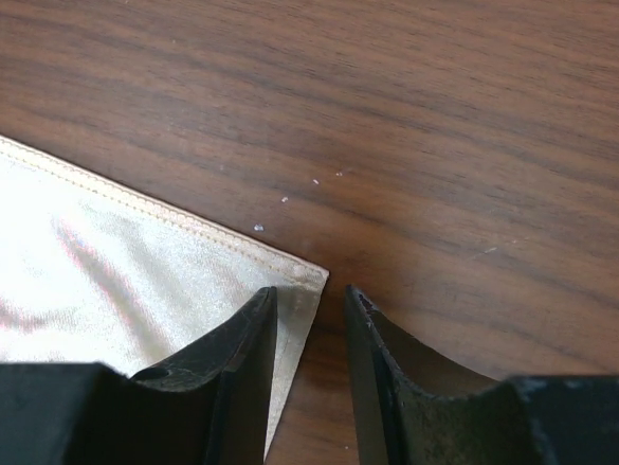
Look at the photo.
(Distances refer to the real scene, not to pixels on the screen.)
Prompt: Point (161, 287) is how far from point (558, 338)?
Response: roughly 0.148 m

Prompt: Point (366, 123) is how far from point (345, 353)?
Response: roughly 0.084 m

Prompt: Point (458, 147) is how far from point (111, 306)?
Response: roughly 0.143 m

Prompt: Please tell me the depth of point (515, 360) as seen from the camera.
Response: roughly 0.148 m

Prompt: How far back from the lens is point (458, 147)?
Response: roughly 0.142 m

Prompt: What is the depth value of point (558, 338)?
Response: roughly 0.146 m

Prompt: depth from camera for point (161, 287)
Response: roughly 0.160 m

